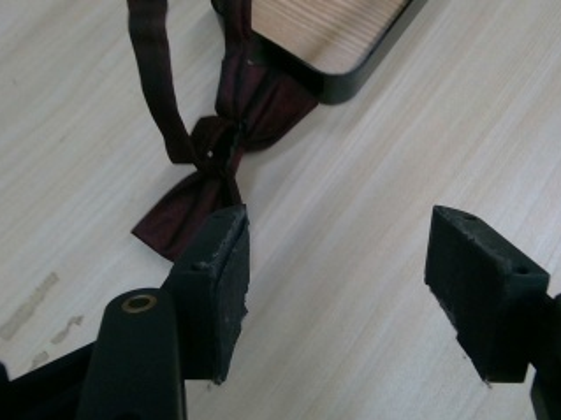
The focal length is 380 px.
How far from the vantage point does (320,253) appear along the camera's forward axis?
202mm

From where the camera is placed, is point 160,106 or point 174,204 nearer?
point 160,106

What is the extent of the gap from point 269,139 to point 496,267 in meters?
0.160

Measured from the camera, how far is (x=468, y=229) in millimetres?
83

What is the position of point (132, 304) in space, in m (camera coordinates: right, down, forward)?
(-0.026, 0.017, 0.070)

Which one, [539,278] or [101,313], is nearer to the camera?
[539,278]

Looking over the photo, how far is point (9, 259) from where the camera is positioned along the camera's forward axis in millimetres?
210

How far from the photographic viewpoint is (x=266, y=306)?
0.196 m

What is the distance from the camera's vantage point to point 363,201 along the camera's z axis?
208 mm

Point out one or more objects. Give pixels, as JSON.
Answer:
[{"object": "dark bow tie", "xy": [215, 167]}]

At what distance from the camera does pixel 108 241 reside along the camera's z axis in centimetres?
21.0

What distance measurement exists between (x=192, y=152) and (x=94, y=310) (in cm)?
10.2

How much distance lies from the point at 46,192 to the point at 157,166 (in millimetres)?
62

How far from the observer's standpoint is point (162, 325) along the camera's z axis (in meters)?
0.064

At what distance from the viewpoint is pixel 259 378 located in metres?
0.187

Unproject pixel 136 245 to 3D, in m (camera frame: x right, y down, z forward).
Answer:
(-0.076, 0.019, 0.209)

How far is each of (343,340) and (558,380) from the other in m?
0.134

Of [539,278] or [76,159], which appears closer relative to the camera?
[539,278]
